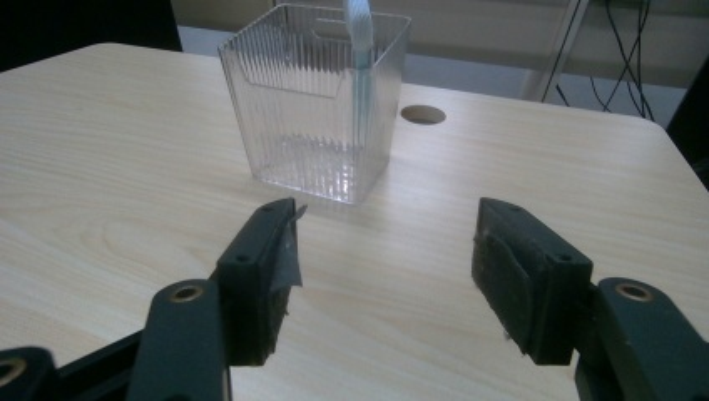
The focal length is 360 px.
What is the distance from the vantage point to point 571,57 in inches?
51.89

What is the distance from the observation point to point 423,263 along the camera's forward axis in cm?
23.5

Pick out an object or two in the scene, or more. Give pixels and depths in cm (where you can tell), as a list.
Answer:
- stick (360,32)
- container (315,101): 23.1 cm

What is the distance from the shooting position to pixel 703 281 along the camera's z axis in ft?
0.738

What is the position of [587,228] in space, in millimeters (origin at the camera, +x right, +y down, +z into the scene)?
(169, 20, 261)

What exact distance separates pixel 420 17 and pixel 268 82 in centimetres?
131.7

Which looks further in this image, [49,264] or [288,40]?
[288,40]

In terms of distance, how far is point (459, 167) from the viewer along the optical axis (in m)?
0.321

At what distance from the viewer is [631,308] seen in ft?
0.199

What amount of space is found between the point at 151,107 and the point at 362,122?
29.2cm

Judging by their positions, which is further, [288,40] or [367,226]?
[288,40]

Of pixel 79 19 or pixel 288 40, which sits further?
pixel 79 19

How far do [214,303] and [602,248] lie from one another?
26.6 cm

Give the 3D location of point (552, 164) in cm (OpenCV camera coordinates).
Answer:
(18.0, -3.2, 32.9)

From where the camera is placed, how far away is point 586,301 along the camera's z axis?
2.72 inches

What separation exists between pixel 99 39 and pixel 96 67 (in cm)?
95.0

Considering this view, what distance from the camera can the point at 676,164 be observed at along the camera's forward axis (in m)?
0.334

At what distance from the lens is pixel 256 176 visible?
301 millimetres
